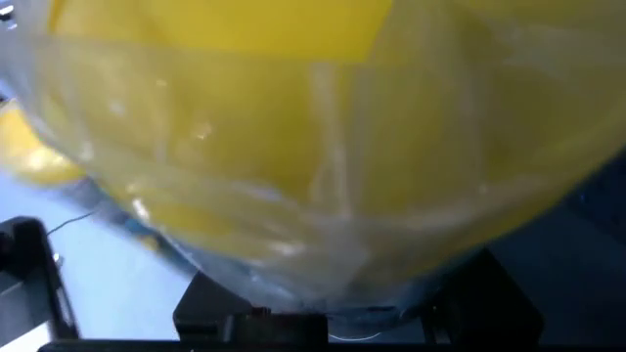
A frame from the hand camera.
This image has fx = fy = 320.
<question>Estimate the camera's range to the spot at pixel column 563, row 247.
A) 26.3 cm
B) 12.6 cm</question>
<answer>A</answer>
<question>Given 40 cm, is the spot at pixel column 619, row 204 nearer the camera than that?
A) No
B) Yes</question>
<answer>B</answer>
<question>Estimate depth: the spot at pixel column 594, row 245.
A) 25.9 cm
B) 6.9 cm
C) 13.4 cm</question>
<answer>A</answer>
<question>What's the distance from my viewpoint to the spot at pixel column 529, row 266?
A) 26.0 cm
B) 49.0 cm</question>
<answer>A</answer>
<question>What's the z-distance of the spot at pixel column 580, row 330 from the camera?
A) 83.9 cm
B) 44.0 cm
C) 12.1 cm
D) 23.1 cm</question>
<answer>D</answer>
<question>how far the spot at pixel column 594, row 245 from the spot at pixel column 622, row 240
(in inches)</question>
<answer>0.8 in</answer>
